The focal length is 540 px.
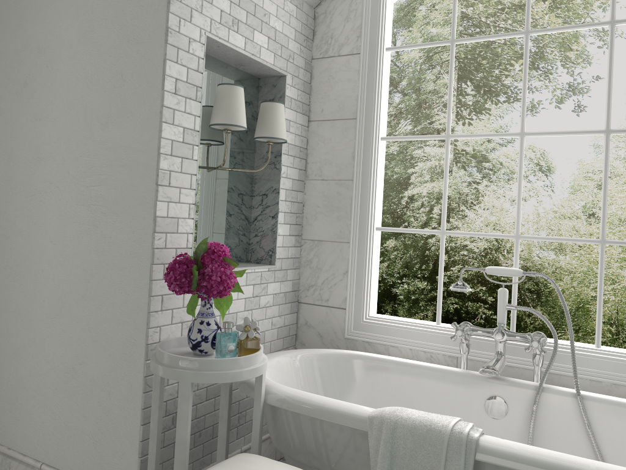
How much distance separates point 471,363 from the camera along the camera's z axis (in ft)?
9.15

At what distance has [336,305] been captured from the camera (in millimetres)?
3185

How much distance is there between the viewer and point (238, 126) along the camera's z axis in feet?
8.36

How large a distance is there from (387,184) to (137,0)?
6452mm

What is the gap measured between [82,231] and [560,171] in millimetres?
6543

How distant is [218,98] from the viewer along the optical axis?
101 inches

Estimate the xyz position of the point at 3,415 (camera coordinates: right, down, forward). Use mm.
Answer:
(-1557, 1025, 2729)

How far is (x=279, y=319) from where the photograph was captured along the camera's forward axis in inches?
123

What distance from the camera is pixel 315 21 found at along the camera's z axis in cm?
335

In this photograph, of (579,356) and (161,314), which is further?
(579,356)

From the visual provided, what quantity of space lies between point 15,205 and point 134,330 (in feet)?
3.41

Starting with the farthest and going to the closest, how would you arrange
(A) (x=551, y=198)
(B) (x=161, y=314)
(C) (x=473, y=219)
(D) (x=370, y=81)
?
(C) (x=473, y=219), (A) (x=551, y=198), (D) (x=370, y=81), (B) (x=161, y=314)

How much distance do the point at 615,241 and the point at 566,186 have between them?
5.15 metres

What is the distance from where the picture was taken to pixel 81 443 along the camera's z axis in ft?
7.99

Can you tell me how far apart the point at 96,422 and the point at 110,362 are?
0.28 m

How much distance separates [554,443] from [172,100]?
2.19 m

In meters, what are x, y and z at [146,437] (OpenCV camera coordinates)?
(-0.70, 0.94, 2.28)

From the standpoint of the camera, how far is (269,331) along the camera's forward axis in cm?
306

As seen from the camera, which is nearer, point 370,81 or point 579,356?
point 579,356

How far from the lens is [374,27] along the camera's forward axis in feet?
10.3

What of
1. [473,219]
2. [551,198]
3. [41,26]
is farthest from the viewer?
[473,219]

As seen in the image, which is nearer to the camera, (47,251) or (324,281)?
(47,251)

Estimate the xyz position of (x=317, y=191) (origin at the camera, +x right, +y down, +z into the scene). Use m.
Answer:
(0.03, -0.13, 3.28)
